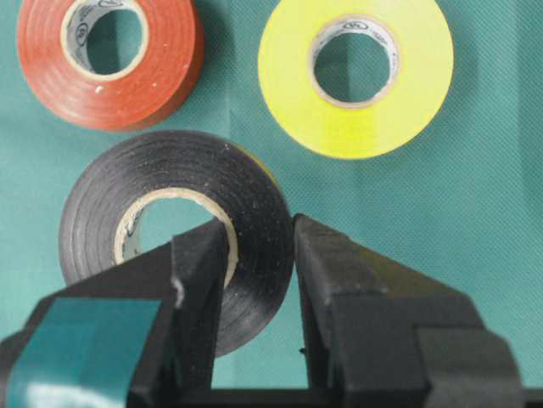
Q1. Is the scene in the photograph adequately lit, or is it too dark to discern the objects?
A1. Adequately lit

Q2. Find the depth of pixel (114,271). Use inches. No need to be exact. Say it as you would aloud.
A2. Four inches

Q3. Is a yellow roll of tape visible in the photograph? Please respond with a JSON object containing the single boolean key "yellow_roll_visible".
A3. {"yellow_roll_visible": true}

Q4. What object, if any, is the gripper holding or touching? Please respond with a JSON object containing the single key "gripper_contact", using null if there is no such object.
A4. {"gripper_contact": "black roll of tape"}

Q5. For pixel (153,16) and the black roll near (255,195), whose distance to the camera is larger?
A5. Pixel (153,16)

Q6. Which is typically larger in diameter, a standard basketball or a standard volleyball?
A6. A standard basketball

